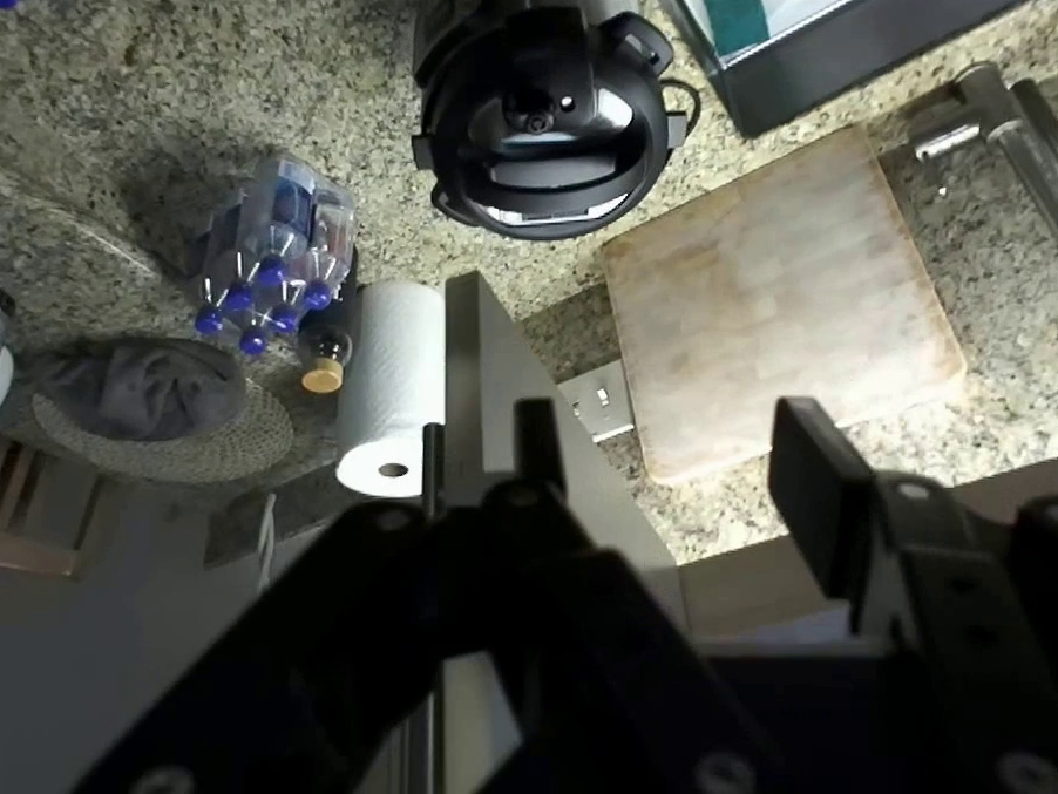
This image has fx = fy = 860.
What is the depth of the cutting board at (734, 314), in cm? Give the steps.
Actual size ≈ 37.6 cm
Endpoints: (622, 350), (918, 256)
Size in the image = √((918 - 622)² + (350 - 256)²) = 311 px
Distance from the camera = focal length × actual size / size in the image = 860 × 37.6 / 311 = 104.0 cm
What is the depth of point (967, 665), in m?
0.082
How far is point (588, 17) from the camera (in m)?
0.791
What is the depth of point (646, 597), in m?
0.095
